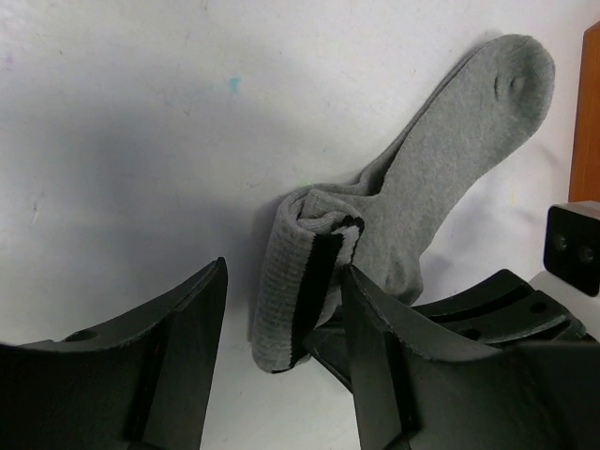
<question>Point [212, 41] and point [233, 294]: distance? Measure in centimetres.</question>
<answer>A straight line from point [212, 41] to point [233, 294] would be 10.5 centimetres long.</answer>
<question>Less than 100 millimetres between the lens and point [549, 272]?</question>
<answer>No</answer>
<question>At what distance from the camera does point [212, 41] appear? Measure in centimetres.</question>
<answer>Point [212, 41] appears at a camera distance of 13.1 centimetres.</answer>
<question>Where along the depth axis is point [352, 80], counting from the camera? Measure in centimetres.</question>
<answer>Measured from the camera, point [352, 80] is 17.3 centimetres away.</answer>
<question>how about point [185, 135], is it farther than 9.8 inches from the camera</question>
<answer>No</answer>
